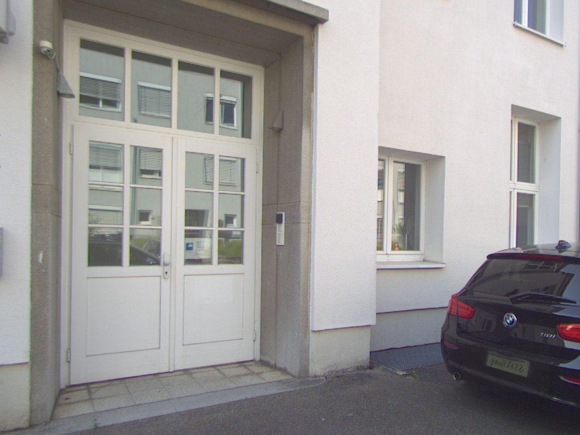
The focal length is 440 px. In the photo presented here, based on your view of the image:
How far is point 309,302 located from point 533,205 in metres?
5.45

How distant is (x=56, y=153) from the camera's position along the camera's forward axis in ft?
13.6

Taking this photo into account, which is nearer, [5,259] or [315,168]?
[5,259]

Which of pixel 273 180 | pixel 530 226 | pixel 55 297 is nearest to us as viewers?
pixel 55 297

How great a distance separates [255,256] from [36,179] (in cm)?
230

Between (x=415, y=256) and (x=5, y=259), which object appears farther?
(x=415, y=256)

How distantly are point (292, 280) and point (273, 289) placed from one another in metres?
0.39

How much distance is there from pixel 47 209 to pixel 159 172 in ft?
3.68

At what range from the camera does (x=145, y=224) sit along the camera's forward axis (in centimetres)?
450

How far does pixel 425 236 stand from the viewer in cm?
630

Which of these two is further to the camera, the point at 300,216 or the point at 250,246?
the point at 250,246

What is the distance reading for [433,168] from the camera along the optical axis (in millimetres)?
6202

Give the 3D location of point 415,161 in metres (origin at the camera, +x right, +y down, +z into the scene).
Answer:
(1.85, -0.79, 6.45)

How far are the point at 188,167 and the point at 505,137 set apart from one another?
5.77 meters

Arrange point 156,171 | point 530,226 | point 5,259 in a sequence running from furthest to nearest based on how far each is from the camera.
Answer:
point 530,226 > point 156,171 > point 5,259

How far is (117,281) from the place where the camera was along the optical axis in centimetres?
436

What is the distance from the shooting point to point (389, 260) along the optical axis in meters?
6.02

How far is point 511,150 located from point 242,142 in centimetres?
583

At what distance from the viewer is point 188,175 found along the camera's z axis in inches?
344

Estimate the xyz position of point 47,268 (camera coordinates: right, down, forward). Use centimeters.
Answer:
(-189, 39, 358)

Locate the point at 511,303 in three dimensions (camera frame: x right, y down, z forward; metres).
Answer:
(1.72, 0.64, 3.30)

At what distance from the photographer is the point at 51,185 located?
12.3ft

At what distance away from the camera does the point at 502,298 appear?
3.37m
